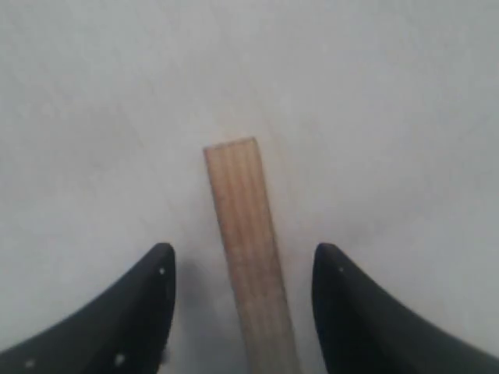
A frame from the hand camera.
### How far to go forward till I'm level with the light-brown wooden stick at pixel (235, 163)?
Approximately 0.8 inches.

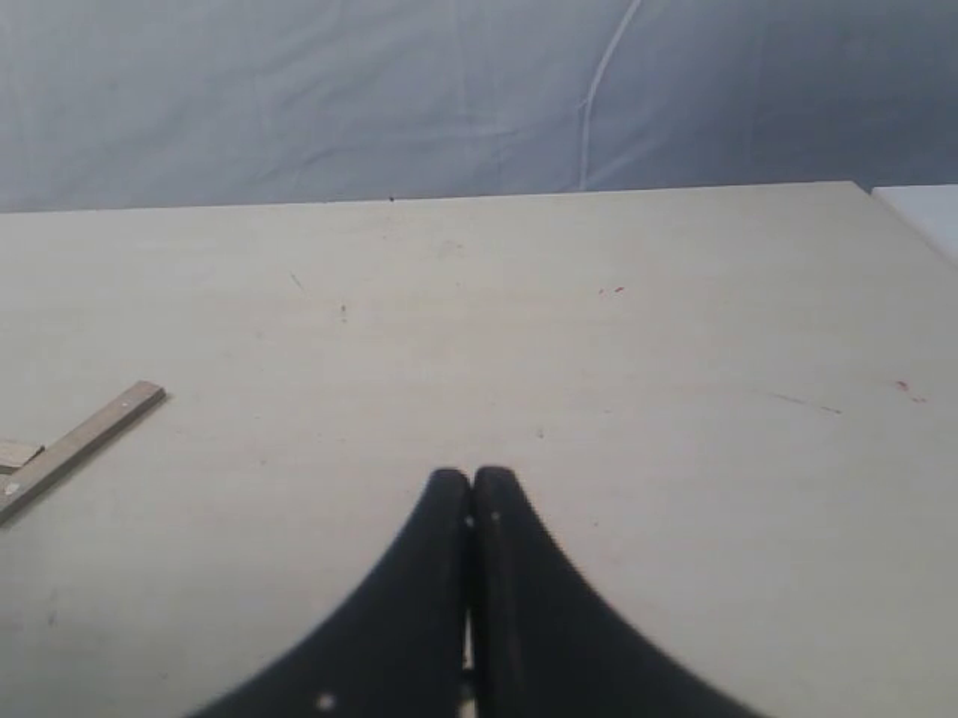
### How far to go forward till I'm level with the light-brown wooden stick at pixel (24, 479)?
Approximately 8.8 inches.

